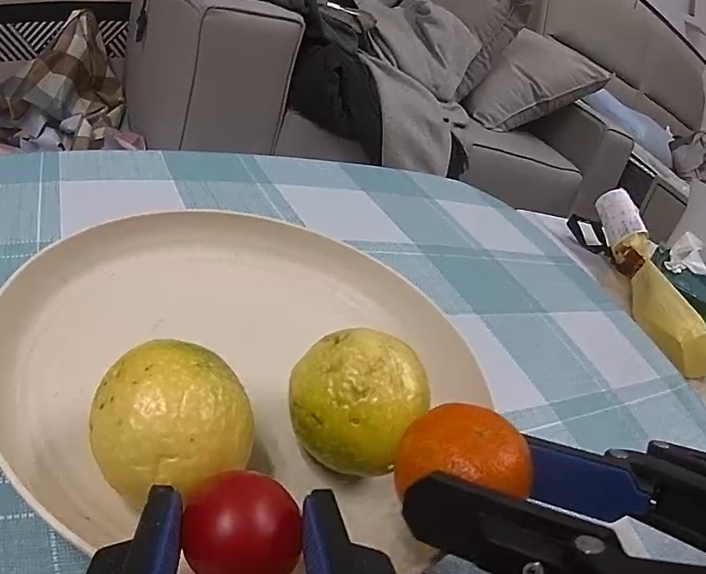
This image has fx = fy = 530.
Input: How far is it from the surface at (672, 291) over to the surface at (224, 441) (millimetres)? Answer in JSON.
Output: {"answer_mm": 631}
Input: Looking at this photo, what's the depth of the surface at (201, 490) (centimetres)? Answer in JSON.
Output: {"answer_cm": 11.5}
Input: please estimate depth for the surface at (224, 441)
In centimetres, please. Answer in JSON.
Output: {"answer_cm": 13.0}
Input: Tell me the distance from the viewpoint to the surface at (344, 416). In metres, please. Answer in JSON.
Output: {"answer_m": 0.157}
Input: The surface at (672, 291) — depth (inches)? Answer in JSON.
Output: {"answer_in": 22.8}
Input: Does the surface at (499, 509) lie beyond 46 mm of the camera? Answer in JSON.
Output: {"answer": true}
